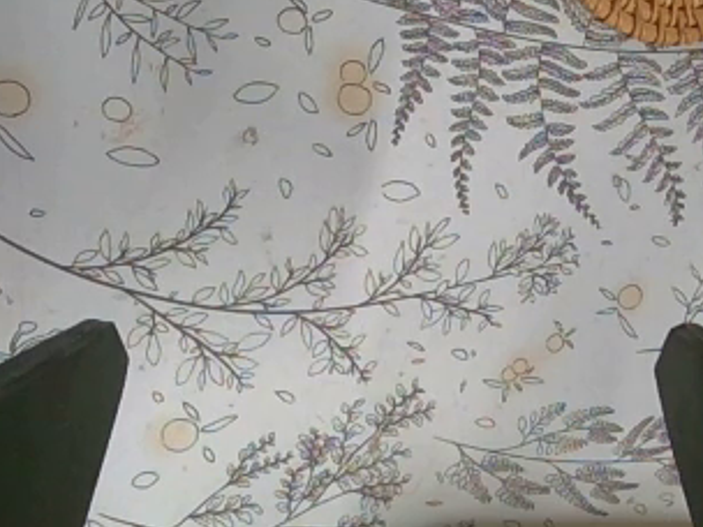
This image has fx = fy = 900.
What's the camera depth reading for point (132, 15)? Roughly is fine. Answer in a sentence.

I'd estimate 20 cm.

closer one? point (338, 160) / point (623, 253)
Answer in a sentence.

Point (338, 160) sits closer.

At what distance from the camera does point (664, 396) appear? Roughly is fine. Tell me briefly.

15 cm or so.

